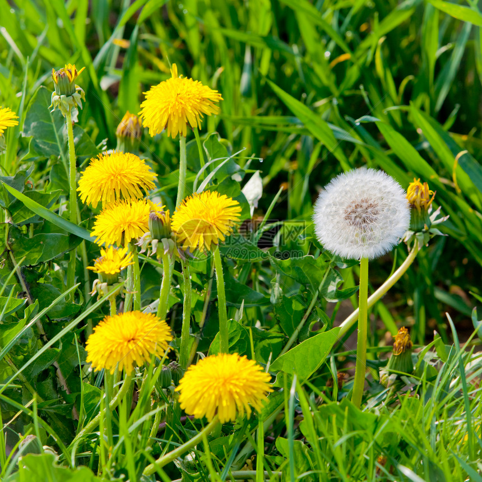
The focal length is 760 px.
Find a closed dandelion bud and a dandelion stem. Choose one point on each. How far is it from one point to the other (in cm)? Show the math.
Closed dandelion bud: pixel (66, 89), depth ~ 37.1 cm
Dandelion stem: pixel (72, 197), depth ~ 38.2 cm
Difference in the image plane ~ 5.2 cm
Depth difference = 38.2 - 37.1 = 1.1 cm
Straight-line distance = sqrt(difference in the image plane**2 + depth difference**2) = sqrt(5.2**2 + 1.1**2) = 5.3 cm
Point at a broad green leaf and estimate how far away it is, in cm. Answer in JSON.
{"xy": [41, 246], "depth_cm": 37.6}
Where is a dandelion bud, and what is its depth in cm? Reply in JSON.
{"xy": [399, 357], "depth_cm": 37.8}
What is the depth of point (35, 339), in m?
0.362
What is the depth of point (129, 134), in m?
0.428
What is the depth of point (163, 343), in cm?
31.5
